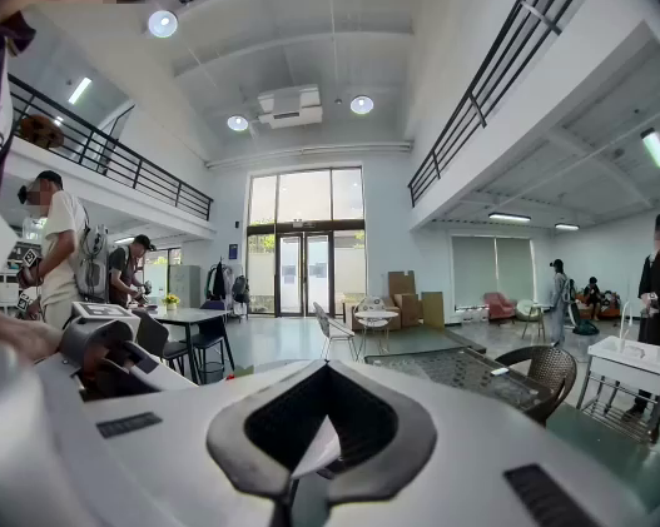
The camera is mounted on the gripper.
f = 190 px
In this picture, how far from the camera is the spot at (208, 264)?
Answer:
about 485.3cm
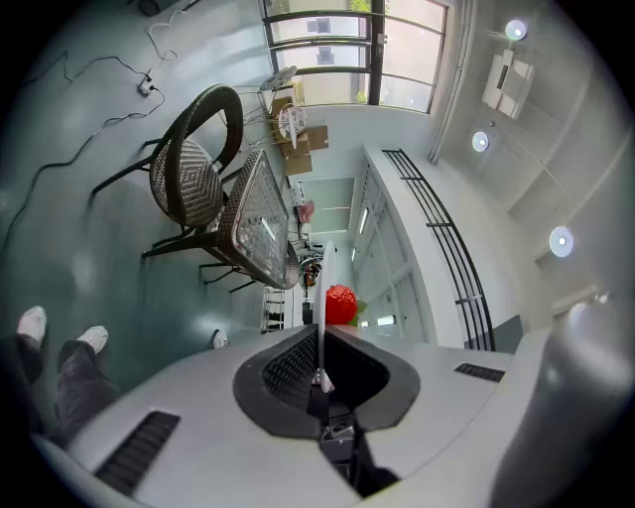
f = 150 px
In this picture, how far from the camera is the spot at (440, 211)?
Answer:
about 263.8cm
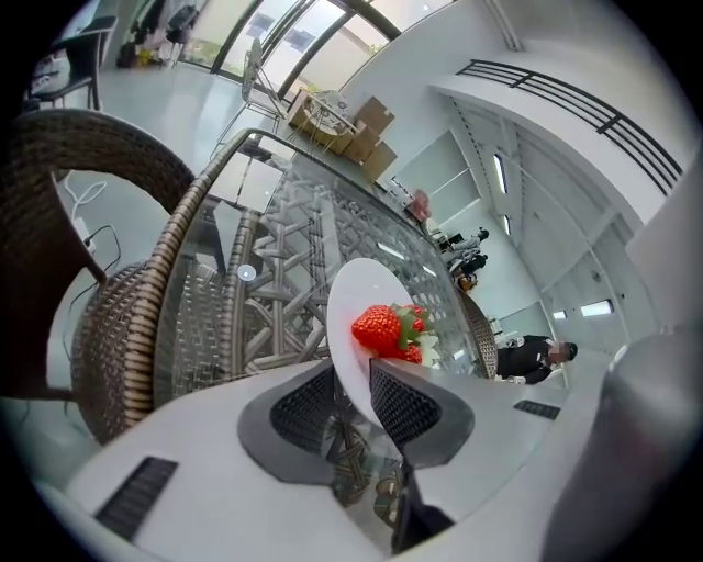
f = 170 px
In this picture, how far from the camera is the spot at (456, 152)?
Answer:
about 326.9cm
